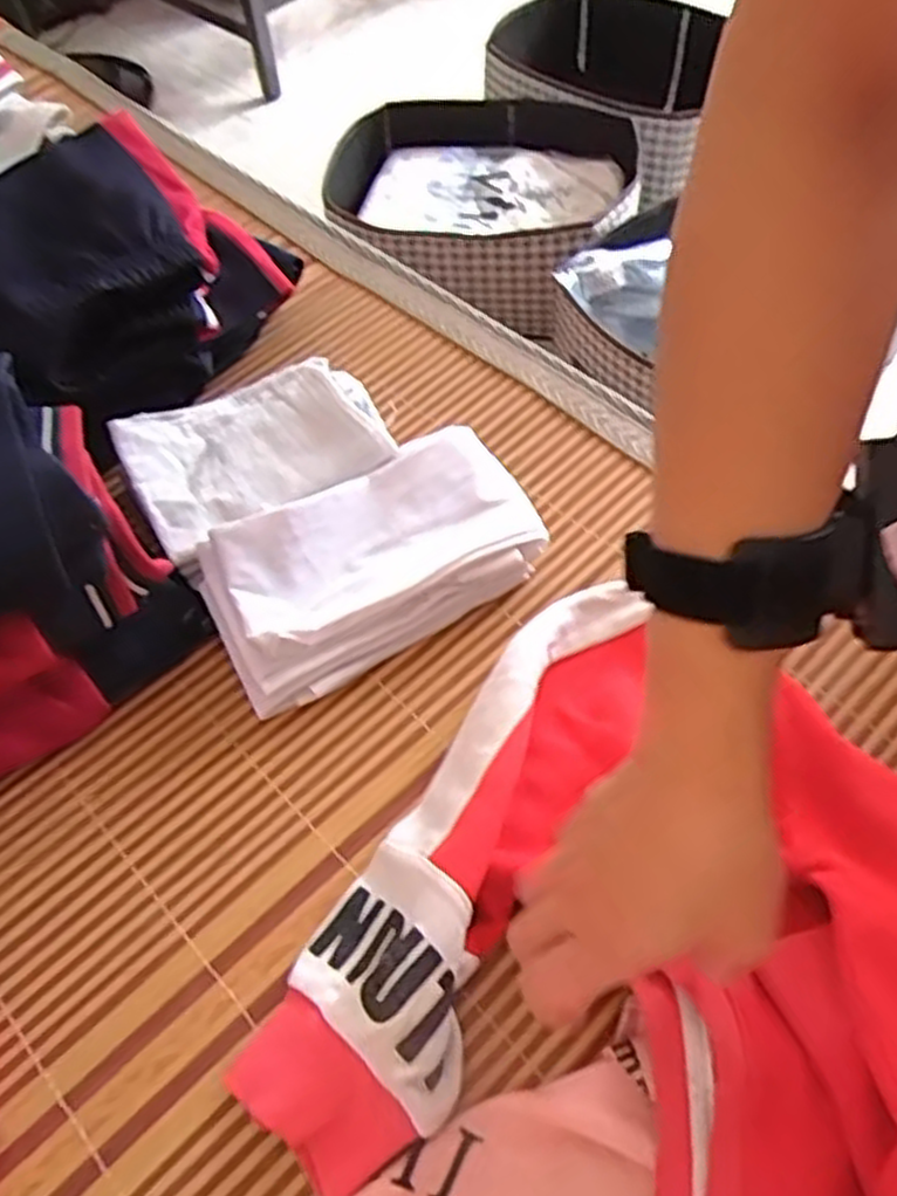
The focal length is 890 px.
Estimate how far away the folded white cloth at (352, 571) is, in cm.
48.5
